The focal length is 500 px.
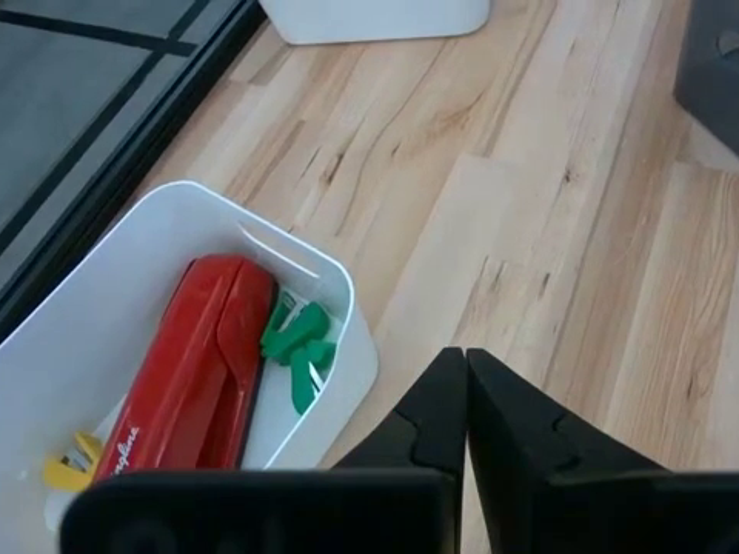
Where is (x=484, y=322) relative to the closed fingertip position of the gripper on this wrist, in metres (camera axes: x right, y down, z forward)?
(0.043, 0.005, 0.165)

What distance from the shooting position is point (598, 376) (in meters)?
0.243

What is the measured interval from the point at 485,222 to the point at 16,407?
0.265m

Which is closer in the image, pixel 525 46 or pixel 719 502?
pixel 719 502

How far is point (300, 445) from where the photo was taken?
0.225 meters

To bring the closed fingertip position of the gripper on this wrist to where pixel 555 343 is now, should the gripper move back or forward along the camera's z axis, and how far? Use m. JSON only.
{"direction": "forward", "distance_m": 0.149}

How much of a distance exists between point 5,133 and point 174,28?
737mm

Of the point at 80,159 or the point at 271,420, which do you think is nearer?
the point at 271,420

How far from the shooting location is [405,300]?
291 millimetres

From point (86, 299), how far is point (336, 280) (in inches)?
5.15

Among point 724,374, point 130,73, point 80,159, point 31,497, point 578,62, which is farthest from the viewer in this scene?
point 130,73

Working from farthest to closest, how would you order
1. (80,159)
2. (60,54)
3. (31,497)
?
(60,54), (80,159), (31,497)

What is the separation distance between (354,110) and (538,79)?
135mm

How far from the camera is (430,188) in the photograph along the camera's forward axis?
32.5cm

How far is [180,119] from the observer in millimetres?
414

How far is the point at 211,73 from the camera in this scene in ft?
1.414

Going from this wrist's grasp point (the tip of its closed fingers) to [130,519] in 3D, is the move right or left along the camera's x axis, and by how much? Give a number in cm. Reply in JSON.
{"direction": "left", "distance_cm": 3.9}

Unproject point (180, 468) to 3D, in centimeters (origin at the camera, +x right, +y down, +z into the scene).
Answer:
(-8.4, 8.7, 23.3)

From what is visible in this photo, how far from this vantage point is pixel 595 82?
0.333 m

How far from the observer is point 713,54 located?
0.844ft

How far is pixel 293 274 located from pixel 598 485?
240mm

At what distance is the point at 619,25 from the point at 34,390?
435mm

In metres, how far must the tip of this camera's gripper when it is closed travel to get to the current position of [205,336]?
0.177

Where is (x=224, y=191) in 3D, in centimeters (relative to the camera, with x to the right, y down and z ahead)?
(-10.3, -6.1, 37.0)

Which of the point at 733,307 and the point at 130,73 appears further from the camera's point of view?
the point at 130,73

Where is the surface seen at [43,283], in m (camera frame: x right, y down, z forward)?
(-0.219, 0.005, 0.359)

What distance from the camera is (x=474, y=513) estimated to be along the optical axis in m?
0.229
